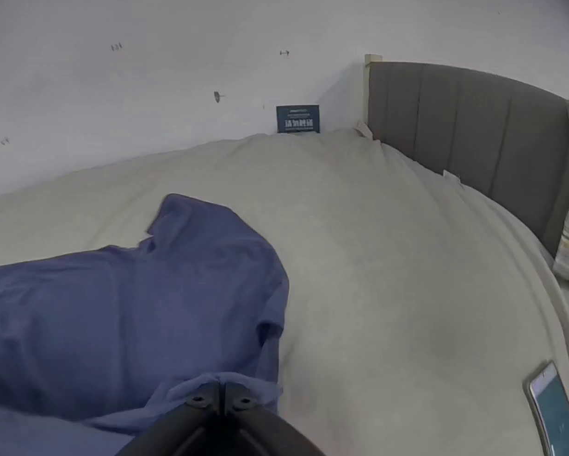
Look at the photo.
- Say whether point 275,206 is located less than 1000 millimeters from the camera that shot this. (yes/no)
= Yes.
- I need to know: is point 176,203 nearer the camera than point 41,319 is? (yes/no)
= No.
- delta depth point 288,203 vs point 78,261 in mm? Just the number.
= 165
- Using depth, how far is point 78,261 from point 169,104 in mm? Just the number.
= 773
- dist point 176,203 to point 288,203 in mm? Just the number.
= 194
